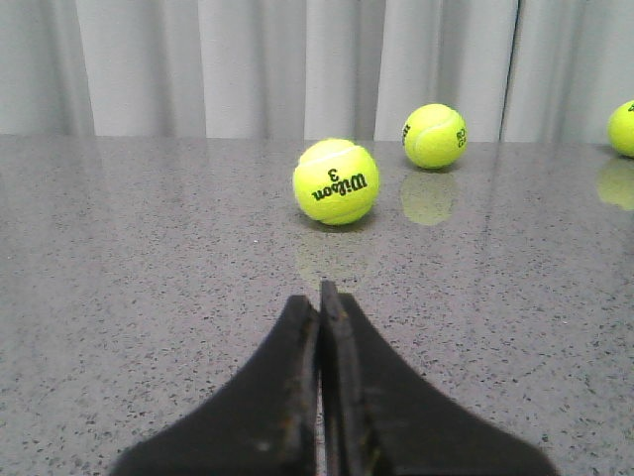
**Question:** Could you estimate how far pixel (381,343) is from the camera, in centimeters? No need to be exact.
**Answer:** 9cm, roughly.

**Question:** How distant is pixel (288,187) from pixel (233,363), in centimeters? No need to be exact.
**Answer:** Roughly 26cm in a straight line.

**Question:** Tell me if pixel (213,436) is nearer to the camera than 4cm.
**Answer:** No

